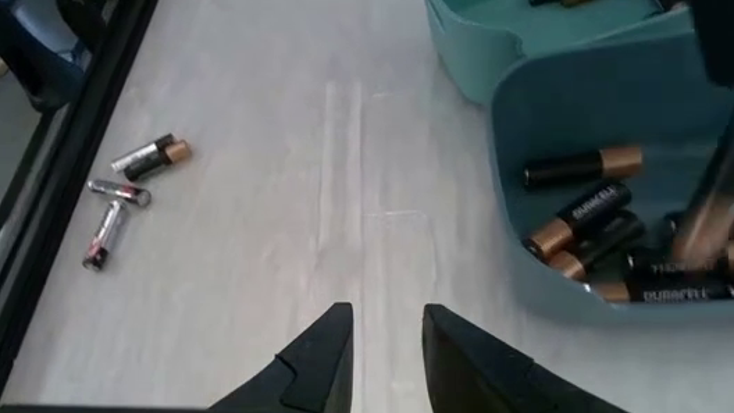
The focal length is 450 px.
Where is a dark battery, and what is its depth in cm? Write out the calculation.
Location: (585, 214)
Edge pixels: (568, 205), (586, 232)
Span in pixels = √((586 - 568)² + (232 - 205)²) = 32 px
Real span ≈ 1.4 cm
Depth = focal length × real span / span in pixels = 450 × 1.4 / 32 = 19.7 cm
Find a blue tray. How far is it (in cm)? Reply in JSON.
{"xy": [490, 31], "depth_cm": 19.8}
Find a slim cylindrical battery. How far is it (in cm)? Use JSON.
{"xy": [150, 149], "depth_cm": 28.8}
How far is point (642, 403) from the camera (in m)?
0.170
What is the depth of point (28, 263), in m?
0.261
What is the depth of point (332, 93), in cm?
28.8
